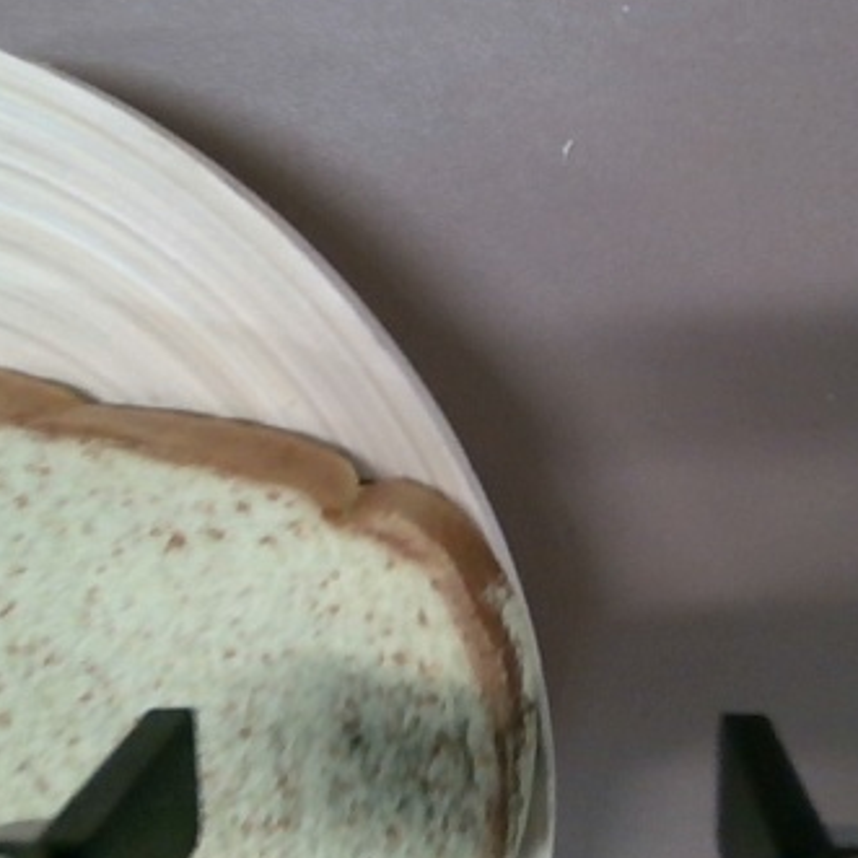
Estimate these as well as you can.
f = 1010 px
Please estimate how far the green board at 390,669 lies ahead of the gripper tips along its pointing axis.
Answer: Green board not found.
